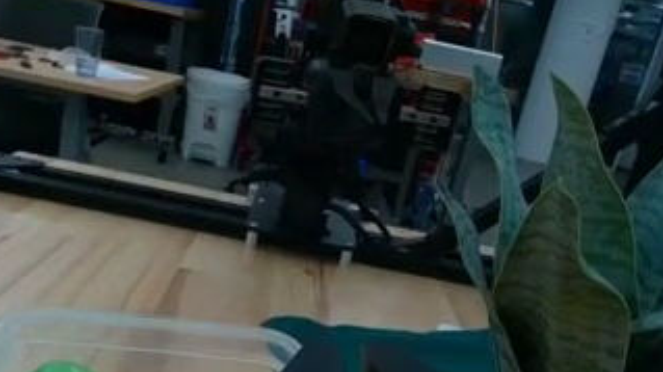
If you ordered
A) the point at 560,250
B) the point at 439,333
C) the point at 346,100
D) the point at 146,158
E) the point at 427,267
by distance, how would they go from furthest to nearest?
the point at 146,158 → the point at 427,267 → the point at 439,333 → the point at 346,100 → the point at 560,250

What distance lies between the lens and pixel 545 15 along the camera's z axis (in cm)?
499.7

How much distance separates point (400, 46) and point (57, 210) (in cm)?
40.3

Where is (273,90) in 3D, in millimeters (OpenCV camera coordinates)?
(-50, -79, 579)

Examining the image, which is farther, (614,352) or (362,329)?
(362,329)

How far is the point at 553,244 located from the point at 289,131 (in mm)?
381

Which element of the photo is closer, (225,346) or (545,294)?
(545,294)

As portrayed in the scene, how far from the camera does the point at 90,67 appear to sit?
229.6cm

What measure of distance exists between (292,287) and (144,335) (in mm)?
286

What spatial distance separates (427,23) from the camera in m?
4.232

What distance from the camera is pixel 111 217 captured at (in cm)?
73.5

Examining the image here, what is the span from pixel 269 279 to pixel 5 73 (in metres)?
1.749

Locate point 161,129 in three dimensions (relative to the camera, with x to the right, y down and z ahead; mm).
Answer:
(-1225, -395, 4824)

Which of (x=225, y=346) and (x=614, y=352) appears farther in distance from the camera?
(x=225, y=346)

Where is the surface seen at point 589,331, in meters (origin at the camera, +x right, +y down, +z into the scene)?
(0.092, 0.052, 0.242)

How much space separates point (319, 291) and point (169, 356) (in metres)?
0.285

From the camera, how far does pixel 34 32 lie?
118.38 inches

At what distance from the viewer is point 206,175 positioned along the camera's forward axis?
426.8 cm

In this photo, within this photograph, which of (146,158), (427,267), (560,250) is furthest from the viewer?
(146,158)

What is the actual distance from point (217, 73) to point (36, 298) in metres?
4.299

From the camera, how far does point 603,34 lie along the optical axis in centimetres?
498.2

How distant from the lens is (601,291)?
9.04 inches

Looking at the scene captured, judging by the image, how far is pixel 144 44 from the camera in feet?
15.474
